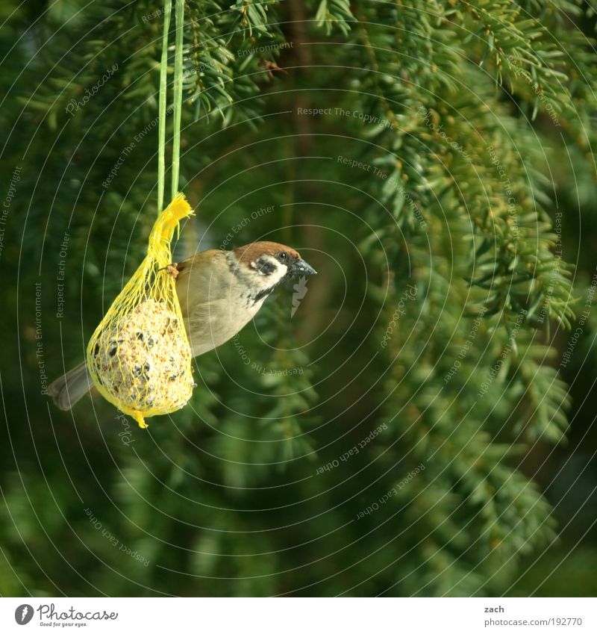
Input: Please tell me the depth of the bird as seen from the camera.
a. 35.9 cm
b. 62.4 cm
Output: b
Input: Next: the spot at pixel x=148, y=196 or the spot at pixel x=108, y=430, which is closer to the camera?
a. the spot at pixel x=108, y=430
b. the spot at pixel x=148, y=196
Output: b
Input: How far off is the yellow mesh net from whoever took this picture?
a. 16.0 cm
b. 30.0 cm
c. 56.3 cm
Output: c
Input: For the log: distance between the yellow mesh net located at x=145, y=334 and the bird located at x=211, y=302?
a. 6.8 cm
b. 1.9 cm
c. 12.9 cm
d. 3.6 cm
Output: a
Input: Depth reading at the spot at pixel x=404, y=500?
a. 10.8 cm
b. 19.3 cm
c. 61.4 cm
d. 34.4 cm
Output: c
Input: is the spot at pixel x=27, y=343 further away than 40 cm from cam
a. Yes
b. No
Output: a
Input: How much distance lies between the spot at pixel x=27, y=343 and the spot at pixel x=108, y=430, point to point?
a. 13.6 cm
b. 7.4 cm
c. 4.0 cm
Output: b
